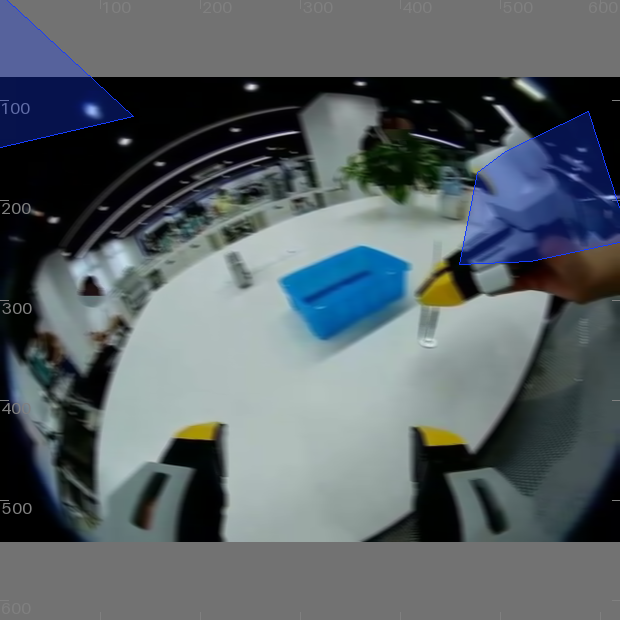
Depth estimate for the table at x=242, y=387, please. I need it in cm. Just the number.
24.1

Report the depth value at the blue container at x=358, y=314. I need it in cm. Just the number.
27.0

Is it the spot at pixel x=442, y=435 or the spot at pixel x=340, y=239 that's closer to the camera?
spot at pixel x=442, y=435

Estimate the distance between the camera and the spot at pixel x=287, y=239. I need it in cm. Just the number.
67.1

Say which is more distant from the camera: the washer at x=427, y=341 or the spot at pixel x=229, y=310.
spot at pixel x=229, y=310

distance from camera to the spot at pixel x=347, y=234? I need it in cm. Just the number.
56.8

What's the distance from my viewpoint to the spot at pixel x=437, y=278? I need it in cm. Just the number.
17.1

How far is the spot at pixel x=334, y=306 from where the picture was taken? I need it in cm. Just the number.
23.9

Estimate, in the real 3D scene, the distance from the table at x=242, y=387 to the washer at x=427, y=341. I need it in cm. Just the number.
23.8

